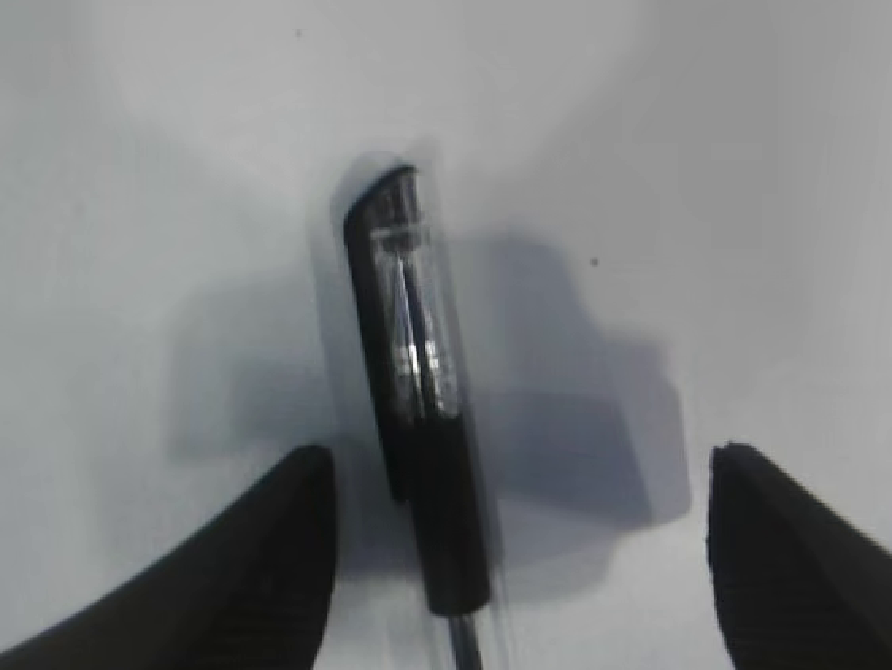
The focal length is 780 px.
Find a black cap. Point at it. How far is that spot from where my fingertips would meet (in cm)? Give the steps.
Where the fingertips would meet: at (524, 500), depth ≈ 12.0 cm
Black cap: at (416, 415), depth ≈ 11.5 cm
Ahead = object depth - fingertip depth = 11.5 - 12.0 = -0.5 cm
Right of the fingertips ≈ -1.6 cm
Down from the fingertips ≈ -1.4 cm
Total distance = √(ahead² + right² + down²) = √((-0.5)² + (-1.6)² + (-1.4)²) = 2.2 cm
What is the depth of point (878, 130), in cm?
12.9
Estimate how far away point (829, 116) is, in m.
0.128
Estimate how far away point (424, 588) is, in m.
0.124
